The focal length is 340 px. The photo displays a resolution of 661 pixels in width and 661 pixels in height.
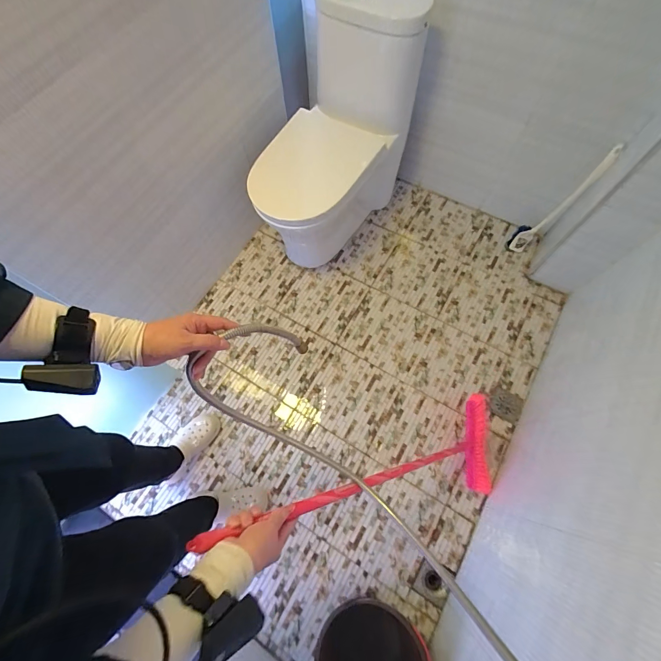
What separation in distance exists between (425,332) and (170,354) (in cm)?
107.6

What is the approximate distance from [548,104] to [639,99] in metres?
0.222

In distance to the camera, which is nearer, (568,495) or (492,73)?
(568,495)

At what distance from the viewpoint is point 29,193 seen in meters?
0.675

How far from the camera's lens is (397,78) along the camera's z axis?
3.532 feet

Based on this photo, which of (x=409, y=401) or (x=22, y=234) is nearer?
(x=22, y=234)

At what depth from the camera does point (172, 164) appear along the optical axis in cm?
97.2

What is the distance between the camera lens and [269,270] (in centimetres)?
142.2

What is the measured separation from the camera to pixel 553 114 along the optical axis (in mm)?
1084

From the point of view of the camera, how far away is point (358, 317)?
4.441 ft

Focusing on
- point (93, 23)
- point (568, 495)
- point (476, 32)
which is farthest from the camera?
point (476, 32)

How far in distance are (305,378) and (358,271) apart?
0.495 m

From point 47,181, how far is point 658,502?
1289 millimetres

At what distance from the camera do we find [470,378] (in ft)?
4.146

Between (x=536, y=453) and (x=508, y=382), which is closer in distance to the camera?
(x=536, y=453)

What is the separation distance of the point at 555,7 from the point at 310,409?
4.584ft

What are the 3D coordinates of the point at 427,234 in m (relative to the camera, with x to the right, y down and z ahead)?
(0.420, -0.419, 1.480)

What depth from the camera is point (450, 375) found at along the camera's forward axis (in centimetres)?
126.9

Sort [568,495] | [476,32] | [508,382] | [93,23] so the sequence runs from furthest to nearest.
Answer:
[508,382]
[476,32]
[568,495]
[93,23]

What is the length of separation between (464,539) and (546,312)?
87.1 cm

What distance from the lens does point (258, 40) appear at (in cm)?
103.5

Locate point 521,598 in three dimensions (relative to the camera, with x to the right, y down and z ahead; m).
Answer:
(0.416, 0.587, 0.781)

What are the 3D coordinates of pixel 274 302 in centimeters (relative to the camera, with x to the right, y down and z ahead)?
(-23.2, -11.4, 138.5)
